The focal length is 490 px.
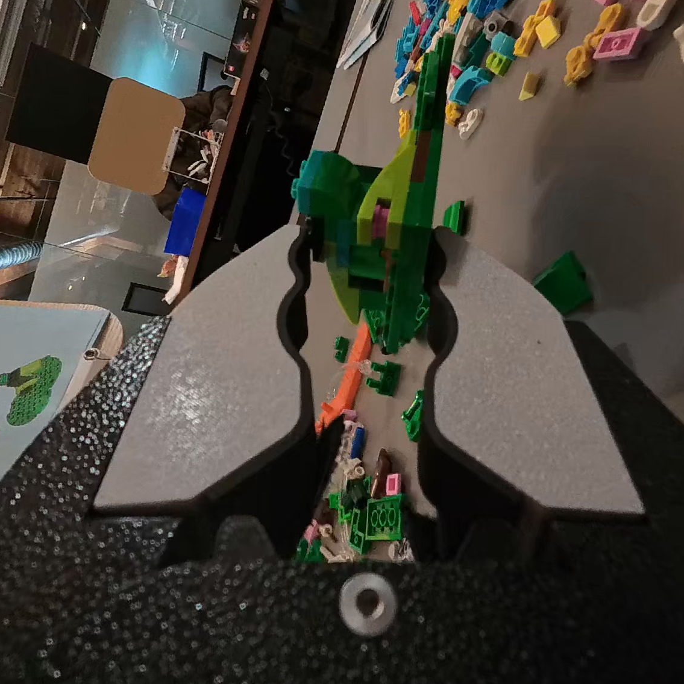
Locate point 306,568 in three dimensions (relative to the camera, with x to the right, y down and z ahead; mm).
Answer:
(-4, 24, 57)

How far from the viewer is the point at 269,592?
55 mm

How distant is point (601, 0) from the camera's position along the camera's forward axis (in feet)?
0.472

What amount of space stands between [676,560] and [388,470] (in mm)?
168

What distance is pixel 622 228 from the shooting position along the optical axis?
0.418 feet

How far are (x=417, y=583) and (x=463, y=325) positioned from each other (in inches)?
1.90

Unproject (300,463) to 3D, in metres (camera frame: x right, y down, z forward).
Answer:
(-0.006, 0.017, 0.076)

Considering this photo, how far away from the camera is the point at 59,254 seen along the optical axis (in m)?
3.594

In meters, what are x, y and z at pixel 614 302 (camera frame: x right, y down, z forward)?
(0.073, -0.011, 0.126)

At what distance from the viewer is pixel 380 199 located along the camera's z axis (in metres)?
0.109

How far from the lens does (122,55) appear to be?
330.2 centimetres

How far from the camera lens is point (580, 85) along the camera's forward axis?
15.2 cm

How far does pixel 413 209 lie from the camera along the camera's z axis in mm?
104

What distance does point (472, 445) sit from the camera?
7.2 cm
